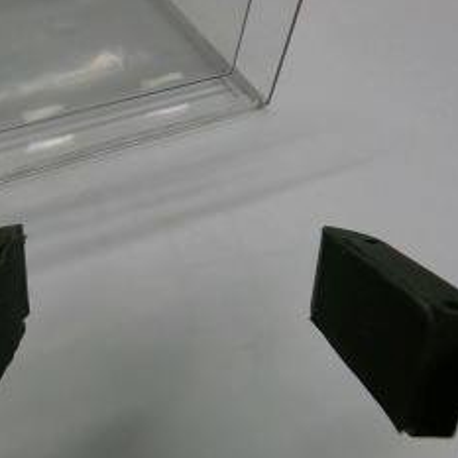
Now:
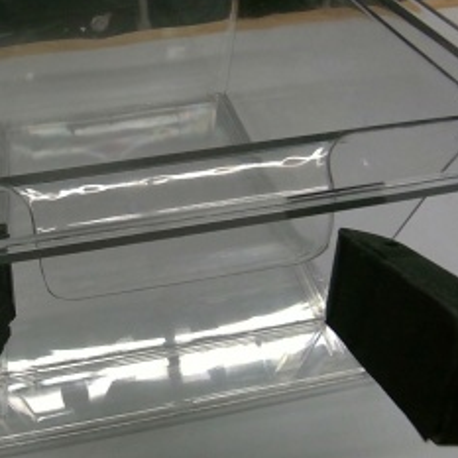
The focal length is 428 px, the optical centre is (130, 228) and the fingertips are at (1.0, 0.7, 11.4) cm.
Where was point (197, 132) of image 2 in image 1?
out of view
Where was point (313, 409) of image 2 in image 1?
[226, 128]
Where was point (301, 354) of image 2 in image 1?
[213, 100]
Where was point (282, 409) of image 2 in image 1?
[204, 131]
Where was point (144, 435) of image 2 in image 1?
[106, 159]
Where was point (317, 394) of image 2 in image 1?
[227, 122]
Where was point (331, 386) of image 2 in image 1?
[236, 114]
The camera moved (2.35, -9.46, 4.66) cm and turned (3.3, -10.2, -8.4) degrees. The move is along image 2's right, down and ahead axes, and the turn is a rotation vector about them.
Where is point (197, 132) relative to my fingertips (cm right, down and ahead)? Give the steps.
In image 1: out of view, so can't triangulate
Estimated depth ≈ 25.6 cm
Right of the camera = (x − centre x) × depth ÷ focal length = (197 − 130) × 25.6 ÷ 428 = 4.0 cm
Down from the camera = (y − centre y) × depth ÷ focal length = (132 − 228) × 25.6 ÷ 428 = -5.7 cm
Offset = (right, down, depth) − fingertips = (4.0, -5.7, 25.6) − (1.0, 0.7, 11.4) = (3.0, -6.4, 14.2) cm
Between the fingers? no
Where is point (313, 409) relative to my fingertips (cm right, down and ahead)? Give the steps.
In image 1: (226, 128)
Lens distortion: small
Without the rotation = (226, 128) rotated by (-3.3, 10.2, 8.4) degrees = (321, 170)
Disparity in y = 170 − 409 = -239 px
Pixels from centre = 170 − 228 = -58 px
Depth = (focal length × move down − pixels from centre × move ahead) ÷ disparity = (428 × (-9.46) − (-58) × 4.66) ÷ (-239) = (-4048.88 − (-270.28)) ÷ (-239) = -3778.6 ÷ (-239) = 15.8 cm
Right of the camera = (x − centre x) × depth ÷ focal length = (313 − 130) × 15.8 ÷ 428 = 6.8 cm
Down from the camera = (y − centre y) × depth ÷ focal length = (409 − 228) × 15.8 ÷ 428 = 6.7 cm
Offset = (right, down, depth) − fingertips = (6.8, 6.7, 15.8) − (1.0, 0.7, 11.4) = (5.8, 6.0, 4.4) cm
Between the fingers? no
